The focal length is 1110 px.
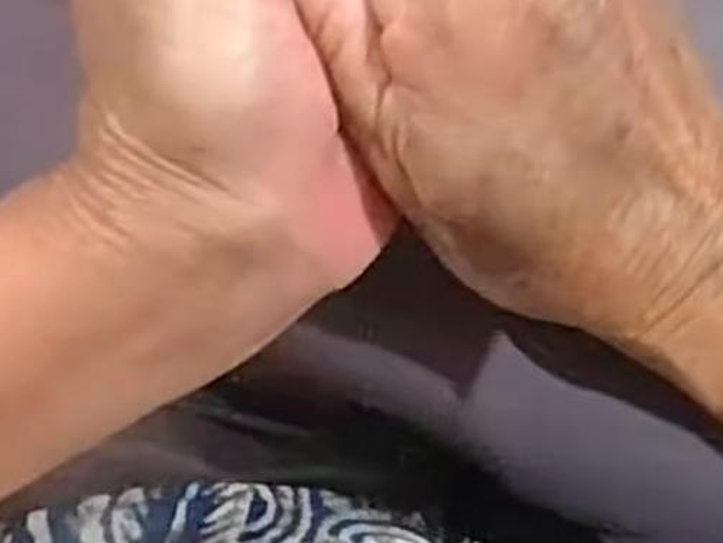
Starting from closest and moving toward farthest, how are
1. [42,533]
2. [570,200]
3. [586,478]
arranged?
[570,200], [42,533], [586,478]

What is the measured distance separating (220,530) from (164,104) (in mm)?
158

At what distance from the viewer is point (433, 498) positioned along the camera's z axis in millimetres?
372

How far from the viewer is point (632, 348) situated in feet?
0.746

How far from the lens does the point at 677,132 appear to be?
0.213m

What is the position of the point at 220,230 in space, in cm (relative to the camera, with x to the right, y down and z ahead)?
(-2.4, -0.7, 19.6)

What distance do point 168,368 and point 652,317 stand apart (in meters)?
0.098

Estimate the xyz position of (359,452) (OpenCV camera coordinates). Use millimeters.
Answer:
(-1, 62, 377)

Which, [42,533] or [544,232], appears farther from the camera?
[42,533]

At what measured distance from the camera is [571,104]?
198mm

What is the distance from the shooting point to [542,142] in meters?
0.198

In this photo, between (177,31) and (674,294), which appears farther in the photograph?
(674,294)

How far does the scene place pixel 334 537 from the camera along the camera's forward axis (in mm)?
308

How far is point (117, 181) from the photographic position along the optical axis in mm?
195

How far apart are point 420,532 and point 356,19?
0.593ft

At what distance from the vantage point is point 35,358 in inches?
8.09

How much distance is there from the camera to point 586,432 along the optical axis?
0.351 meters

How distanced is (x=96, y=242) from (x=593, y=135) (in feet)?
0.296

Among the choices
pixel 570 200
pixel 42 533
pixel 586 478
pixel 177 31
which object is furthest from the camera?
pixel 586 478

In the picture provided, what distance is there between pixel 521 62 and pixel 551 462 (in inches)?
7.64

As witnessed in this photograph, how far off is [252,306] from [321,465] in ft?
0.569

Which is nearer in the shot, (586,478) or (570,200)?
(570,200)

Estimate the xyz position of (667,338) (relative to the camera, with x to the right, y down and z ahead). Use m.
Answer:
(0.062, 0.013, 0.224)
